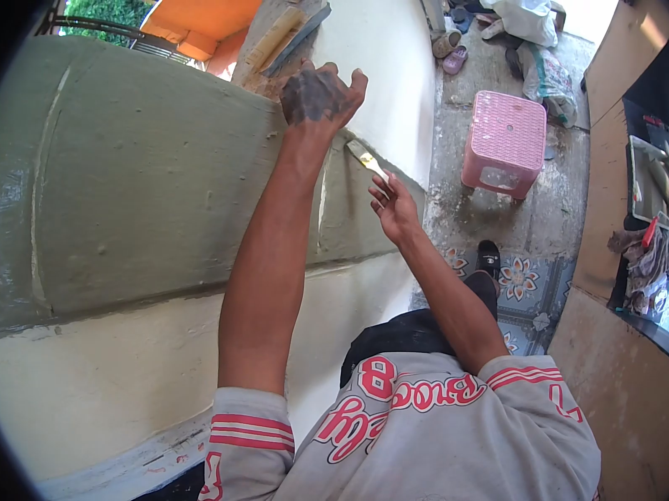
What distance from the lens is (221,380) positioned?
0.698 ft

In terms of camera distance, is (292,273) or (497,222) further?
(497,222)

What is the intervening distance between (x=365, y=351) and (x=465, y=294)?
197 mm

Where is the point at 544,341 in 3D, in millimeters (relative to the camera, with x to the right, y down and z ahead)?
(1106, 488, 969)

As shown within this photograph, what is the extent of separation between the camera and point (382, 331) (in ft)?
1.464

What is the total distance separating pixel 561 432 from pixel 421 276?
0.339m

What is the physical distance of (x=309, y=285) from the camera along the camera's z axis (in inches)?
20.43

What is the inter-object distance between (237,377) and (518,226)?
1318mm

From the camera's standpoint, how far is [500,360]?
27.3cm

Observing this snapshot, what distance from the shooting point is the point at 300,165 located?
260 mm

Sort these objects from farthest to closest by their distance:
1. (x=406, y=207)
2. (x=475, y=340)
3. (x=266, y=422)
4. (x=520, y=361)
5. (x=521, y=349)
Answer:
(x=521, y=349)
(x=406, y=207)
(x=475, y=340)
(x=520, y=361)
(x=266, y=422)

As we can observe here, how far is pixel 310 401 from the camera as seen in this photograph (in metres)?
0.586

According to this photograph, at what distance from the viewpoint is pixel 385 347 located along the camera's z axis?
1.356 ft

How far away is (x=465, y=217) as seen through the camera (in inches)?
46.35

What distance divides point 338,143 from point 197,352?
45.1 cm

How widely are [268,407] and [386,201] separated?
1.466ft

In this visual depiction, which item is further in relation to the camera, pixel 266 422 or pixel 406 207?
pixel 406 207

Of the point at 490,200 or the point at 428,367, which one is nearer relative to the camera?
the point at 428,367

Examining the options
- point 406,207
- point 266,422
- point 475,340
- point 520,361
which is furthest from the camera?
point 406,207

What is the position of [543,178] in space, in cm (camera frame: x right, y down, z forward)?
(103.4, -37.1, 93.5)

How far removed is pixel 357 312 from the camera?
30.29 inches

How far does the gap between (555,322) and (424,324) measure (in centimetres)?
110.4

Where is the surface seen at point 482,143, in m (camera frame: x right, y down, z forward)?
(0.496, -0.370, 0.719)
